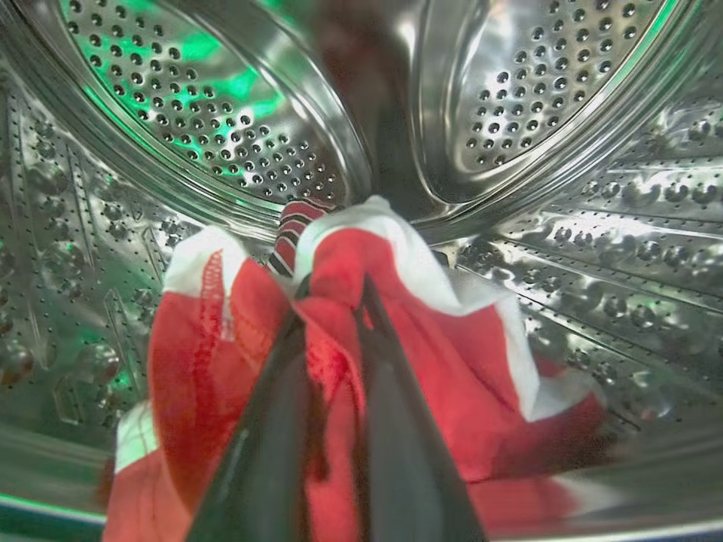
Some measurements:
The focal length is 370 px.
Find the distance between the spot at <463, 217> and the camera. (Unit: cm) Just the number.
40.5
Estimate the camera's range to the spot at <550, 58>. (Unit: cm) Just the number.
32.1
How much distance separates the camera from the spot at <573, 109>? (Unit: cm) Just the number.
34.9
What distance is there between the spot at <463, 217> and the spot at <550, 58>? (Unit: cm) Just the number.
16.3
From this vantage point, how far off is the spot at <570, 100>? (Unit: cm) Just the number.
34.1
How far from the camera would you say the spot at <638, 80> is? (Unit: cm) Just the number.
31.4
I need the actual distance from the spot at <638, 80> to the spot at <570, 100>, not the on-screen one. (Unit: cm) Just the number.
5.3
